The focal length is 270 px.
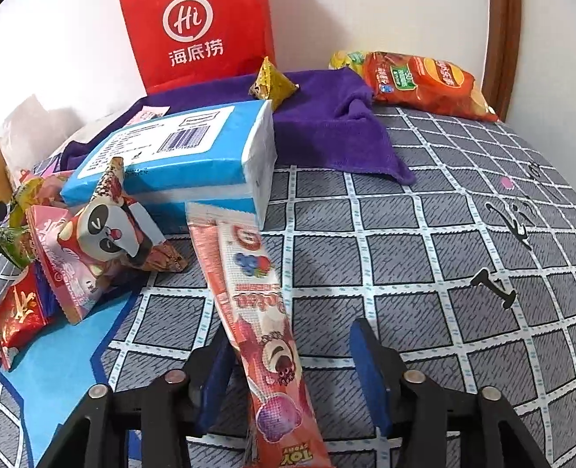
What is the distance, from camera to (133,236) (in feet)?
0.414

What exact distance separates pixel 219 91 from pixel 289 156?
23.2cm

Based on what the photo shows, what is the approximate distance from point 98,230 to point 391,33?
0.564 metres

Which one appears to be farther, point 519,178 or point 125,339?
point 519,178

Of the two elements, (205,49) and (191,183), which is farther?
(205,49)

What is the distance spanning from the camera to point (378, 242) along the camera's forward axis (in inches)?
6.02

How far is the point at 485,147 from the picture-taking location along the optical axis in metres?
0.236

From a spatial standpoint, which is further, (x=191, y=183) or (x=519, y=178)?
(x=519, y=178)

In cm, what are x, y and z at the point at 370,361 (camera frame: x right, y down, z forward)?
(2.7, 4.2, 7.9)

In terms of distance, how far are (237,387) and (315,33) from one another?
549 millimetres

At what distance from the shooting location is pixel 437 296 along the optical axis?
0.401 feet

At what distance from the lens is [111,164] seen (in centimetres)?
12.9

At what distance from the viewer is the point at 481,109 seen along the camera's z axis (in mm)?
277

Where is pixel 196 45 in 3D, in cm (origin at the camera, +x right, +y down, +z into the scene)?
(-14.4, -29.9, 33.1)

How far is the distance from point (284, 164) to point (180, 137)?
9.4cm

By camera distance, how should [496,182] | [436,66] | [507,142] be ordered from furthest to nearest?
[436,66] → [507,142] → [496,182]

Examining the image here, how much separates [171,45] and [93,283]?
39.8 centimetres

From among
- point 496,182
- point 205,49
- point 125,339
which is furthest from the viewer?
point 205,49

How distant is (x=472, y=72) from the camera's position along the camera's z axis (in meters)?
0.413

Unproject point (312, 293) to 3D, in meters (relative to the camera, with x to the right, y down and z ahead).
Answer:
(0.012, 0.030, 0.135)

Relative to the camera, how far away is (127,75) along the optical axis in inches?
17.58

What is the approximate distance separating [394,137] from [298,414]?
25.1cm

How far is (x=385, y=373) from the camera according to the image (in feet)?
0.231
